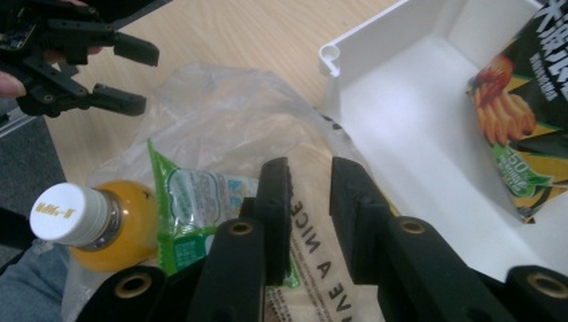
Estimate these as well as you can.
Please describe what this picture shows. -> The picture shows black gripper fingers above a translucent plastic bag, a green packet and an orange bottle with a white cap, beside a white tray holding a dark snack package.
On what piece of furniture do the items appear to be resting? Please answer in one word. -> Table
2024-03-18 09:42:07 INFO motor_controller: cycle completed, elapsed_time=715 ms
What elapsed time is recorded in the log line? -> 715 ms
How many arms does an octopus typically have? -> An octopus typically has eight arms.
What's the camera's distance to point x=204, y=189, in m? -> 0.203 m
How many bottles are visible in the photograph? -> One bottle
